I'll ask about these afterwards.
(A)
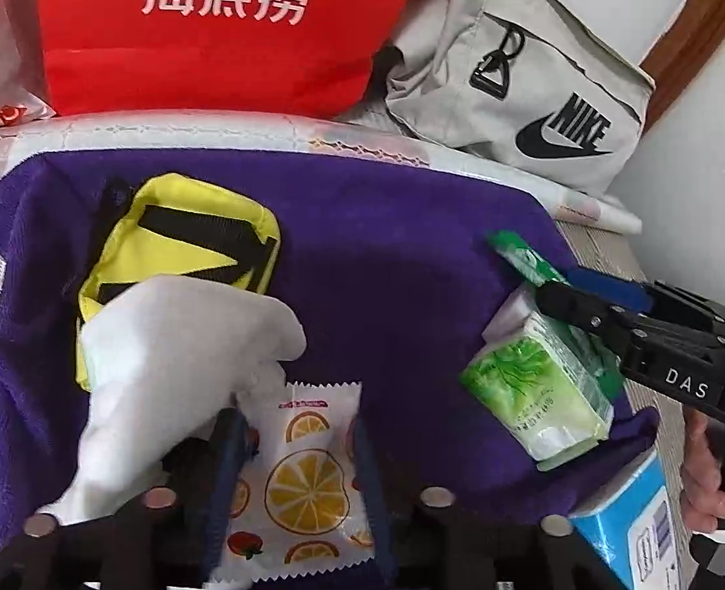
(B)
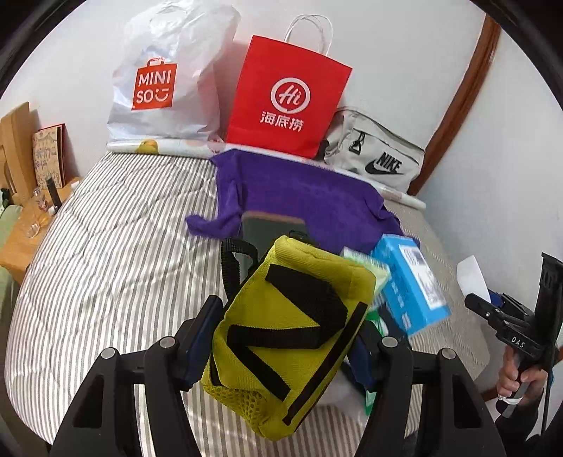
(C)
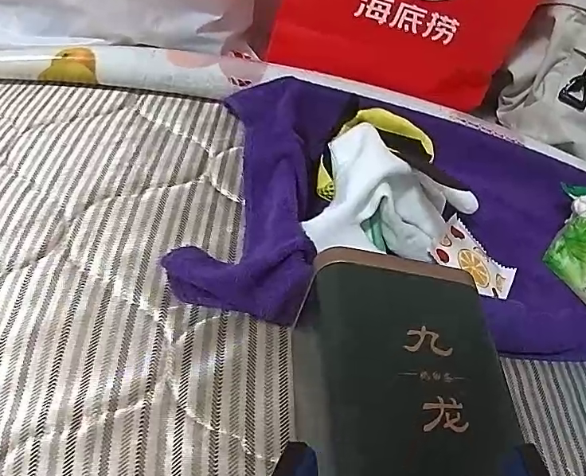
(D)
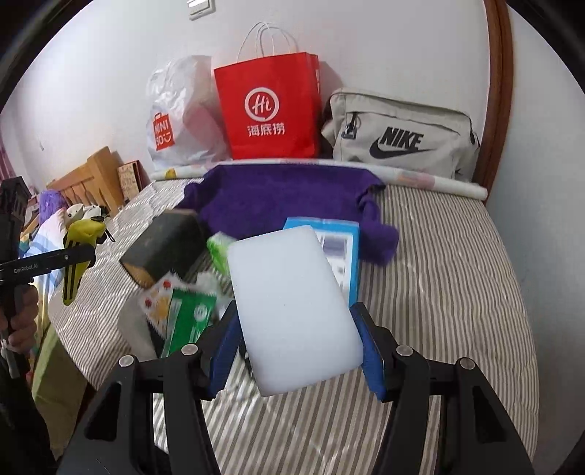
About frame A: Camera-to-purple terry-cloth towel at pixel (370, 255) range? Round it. Close to 9 inches.
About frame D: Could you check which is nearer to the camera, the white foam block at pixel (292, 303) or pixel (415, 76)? I'd say the white foam block at pixel (292, 303).
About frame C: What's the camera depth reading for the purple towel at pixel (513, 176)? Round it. The depth is 16 inches.
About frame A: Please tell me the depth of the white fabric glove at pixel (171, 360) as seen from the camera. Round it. I'd estimate 3 inches.
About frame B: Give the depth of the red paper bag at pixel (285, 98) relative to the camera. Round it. Depth: 15 inches.
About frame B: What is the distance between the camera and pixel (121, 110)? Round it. Somewhere near 11 inches.
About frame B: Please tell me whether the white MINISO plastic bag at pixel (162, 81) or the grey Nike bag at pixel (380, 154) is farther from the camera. The grey Nike bag is further away.
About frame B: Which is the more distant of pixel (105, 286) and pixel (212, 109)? Pixel (212, 109) is further.
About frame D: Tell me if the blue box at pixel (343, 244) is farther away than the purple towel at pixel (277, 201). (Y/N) N
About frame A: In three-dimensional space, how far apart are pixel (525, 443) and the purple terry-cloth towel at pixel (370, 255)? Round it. The distance is about 5 inches.
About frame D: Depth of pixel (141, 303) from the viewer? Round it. About 8 inches.
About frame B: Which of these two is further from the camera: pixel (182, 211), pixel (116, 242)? I think pixel (182, 211).
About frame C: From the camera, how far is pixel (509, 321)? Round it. Around 10 inches.
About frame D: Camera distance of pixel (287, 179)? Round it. 18 inches from the camera.
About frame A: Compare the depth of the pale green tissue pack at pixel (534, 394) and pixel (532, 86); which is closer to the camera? It's the pale green tissue pack at pixel (534, 394).
